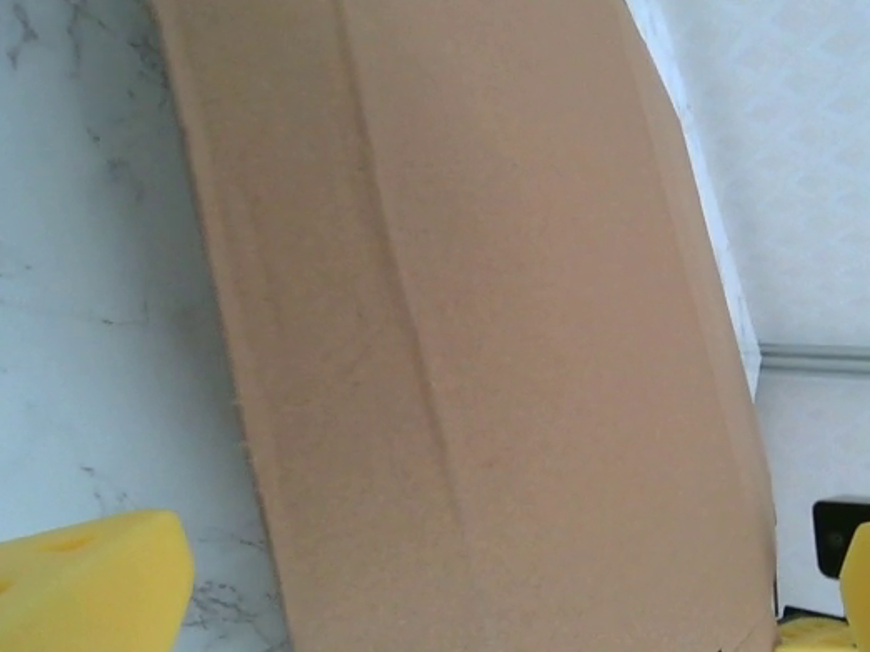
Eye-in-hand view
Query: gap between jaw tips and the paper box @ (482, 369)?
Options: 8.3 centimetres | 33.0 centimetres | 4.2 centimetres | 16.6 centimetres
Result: 8.3 centimetres
